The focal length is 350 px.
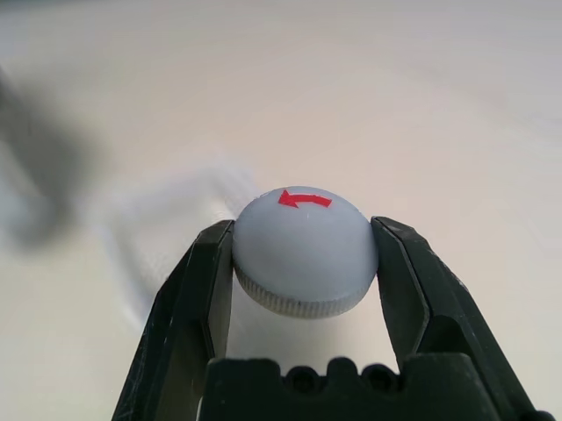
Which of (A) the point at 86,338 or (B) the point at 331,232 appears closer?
(B) the point at 331,232

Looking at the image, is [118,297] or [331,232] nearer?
[331,232]

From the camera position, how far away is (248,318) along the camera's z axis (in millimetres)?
221

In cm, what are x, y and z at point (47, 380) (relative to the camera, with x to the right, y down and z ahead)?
(-13.0, 9.7, 19.6)

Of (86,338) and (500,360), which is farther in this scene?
(86,338)

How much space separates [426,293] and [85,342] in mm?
208

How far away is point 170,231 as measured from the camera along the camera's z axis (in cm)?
27.0

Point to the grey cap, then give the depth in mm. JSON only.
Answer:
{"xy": [306, 250], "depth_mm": 113}

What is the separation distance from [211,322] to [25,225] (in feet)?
0.898

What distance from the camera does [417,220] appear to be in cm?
28.4

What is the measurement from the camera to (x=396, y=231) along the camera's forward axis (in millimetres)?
113

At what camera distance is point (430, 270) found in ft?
0.309

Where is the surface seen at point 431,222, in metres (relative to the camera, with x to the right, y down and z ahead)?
(0.128, 0.010, 0.283)

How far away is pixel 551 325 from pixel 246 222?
0.223 m

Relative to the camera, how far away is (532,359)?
0.205 m

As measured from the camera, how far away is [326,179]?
1.019ft

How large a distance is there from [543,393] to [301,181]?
21.4cm

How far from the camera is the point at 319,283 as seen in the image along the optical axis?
109 millimetres
